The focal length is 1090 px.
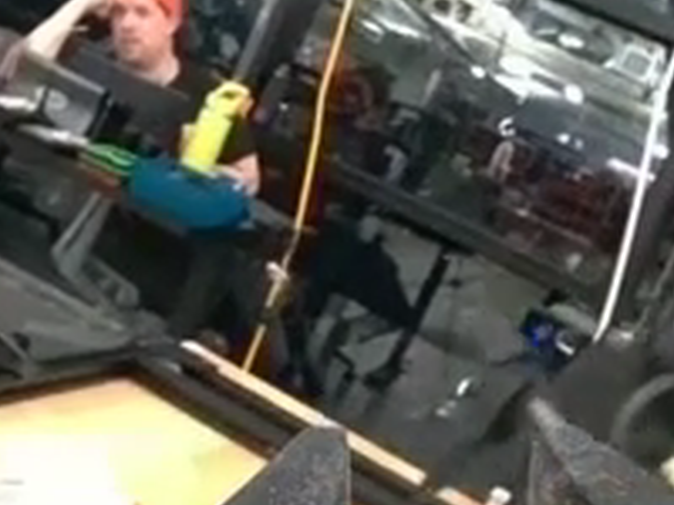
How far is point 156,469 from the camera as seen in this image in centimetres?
71.8

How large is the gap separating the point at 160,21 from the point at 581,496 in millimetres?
2629

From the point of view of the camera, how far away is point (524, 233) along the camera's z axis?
3648 millimetres

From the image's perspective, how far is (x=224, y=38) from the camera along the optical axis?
3.72m

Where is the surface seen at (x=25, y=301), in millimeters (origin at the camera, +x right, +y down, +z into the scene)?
(-1030, 162, 3592)

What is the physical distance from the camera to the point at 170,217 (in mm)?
2141

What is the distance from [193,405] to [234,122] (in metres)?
1.66

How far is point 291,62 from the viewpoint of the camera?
3.58 meters

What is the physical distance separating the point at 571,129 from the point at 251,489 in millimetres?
3608

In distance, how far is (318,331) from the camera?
381.2cm

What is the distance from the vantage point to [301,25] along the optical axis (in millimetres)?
3567

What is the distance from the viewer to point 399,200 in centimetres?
369.6

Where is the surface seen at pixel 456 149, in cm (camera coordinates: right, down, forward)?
(39.6, -34.1, 365.1)

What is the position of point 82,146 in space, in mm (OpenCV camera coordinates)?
(-516, -214, 2212)

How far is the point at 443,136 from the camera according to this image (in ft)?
11.99

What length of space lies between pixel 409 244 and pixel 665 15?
110.3 cm
